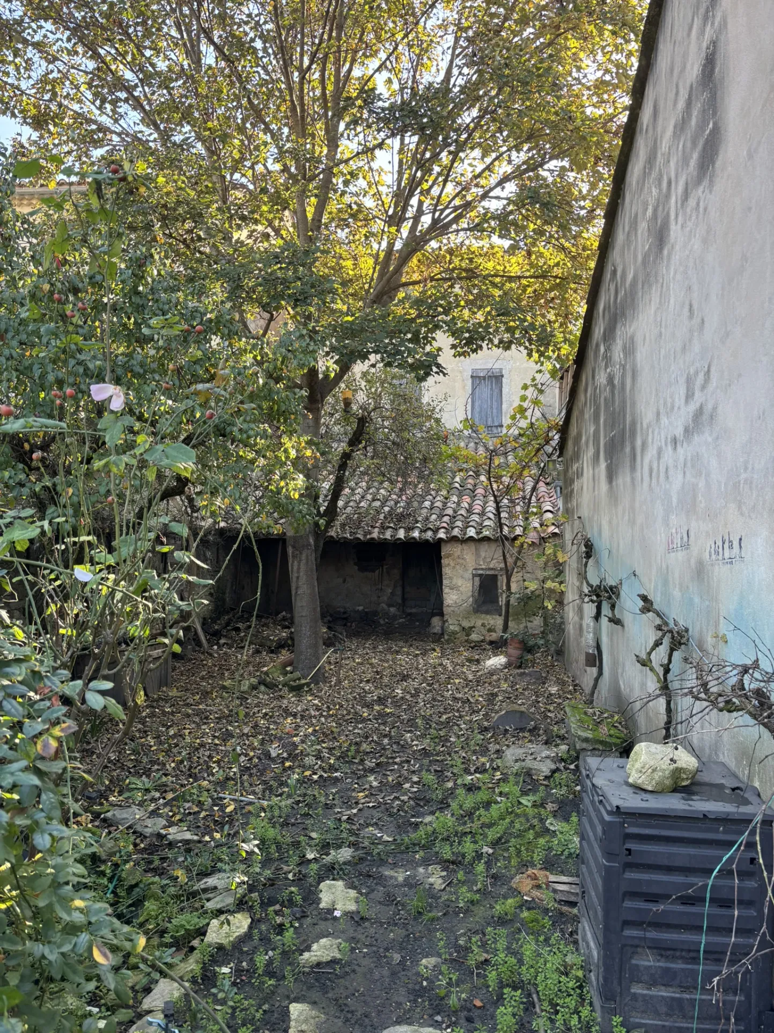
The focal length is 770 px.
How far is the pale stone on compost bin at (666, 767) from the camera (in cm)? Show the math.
Opposite edges: (626, 767), (698, 767)
Real span ≈ 29.5 cm
Span in the image = 698 - 626 = 72 px
Depth = focal length * real span / span in the image = 770 * 29.5 / 72 = 315.5 cm
